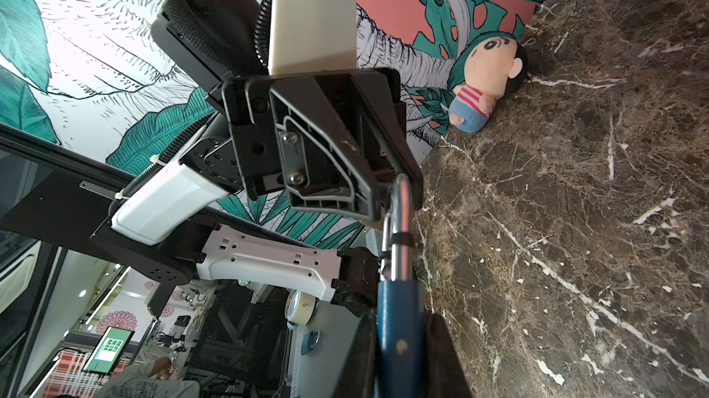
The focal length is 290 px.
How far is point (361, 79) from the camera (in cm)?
14.9
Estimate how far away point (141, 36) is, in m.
0.531
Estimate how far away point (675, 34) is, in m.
0.346
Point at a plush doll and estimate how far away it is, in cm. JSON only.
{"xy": [496, 63], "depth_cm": 49.6}
